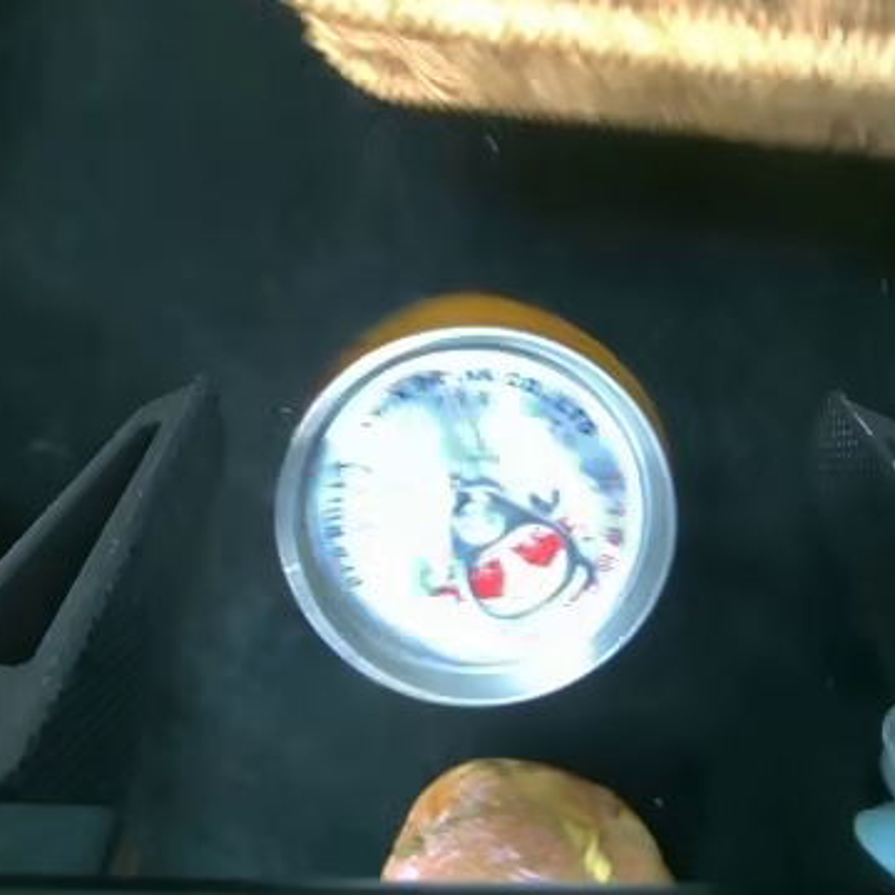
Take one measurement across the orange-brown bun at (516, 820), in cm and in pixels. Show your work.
True span ~ 6.5 cm
Opposite edges: (407, 819), (643, 822)
Span in the image = sqrt((643 - 407)**2 + (822 - 819)**2) = 236 px
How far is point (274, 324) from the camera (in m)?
0.206
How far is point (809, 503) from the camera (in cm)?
20.7
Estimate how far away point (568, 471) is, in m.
0.127
